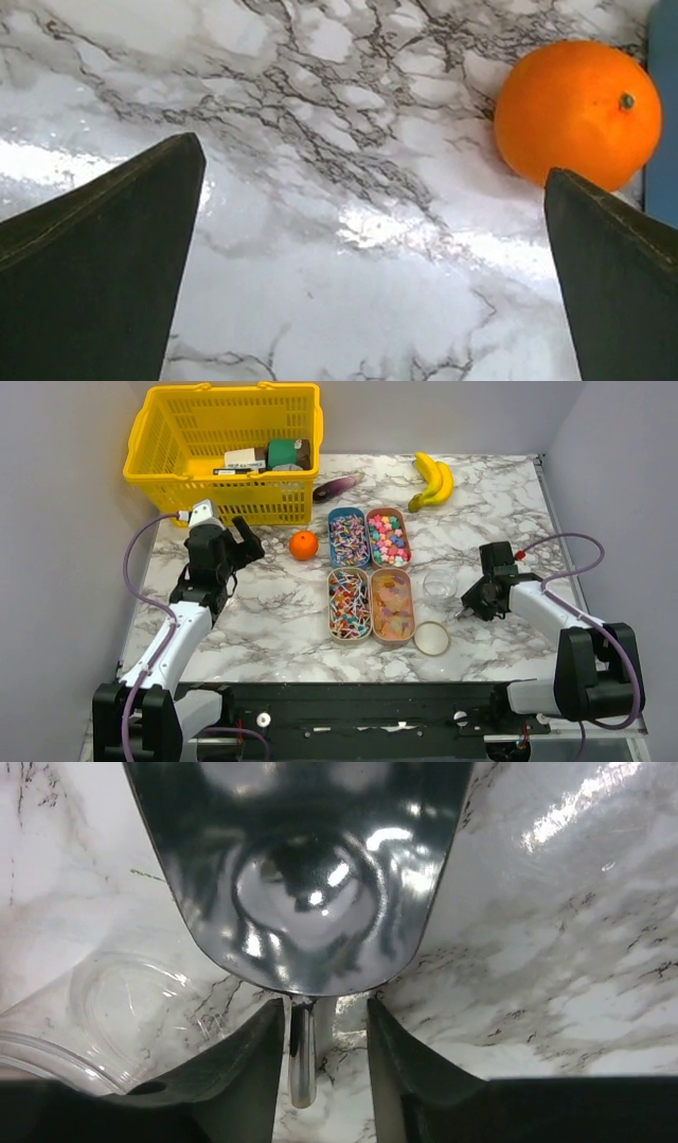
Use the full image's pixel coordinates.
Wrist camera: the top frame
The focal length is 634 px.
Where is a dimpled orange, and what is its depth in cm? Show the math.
Pixel: (578, 112)
Edges: (495, 108), (660, 120)
Size in pixels = √((660 - 495)² + (120 - 108)²) = 165 px
Actual size ≈ 7.5 cm
Depth = focal length · actual size / size in pixels = 634 · 7.5 / 165 = 28.8 cm
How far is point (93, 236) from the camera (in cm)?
10.1
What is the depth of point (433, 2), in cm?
33.2
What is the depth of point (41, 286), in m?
0.085
